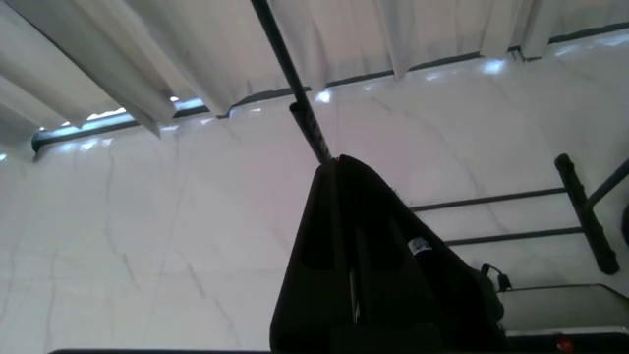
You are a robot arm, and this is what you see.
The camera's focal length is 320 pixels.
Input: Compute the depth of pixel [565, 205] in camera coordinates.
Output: about 1.05 meters
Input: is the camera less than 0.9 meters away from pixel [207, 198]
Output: nope
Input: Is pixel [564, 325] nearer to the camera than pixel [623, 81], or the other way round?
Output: pixel [564, 325]
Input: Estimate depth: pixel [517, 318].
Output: about 0.72 meters
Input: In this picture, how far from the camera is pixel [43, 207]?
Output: about 1.82 meters
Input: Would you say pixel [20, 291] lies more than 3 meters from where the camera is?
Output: nope
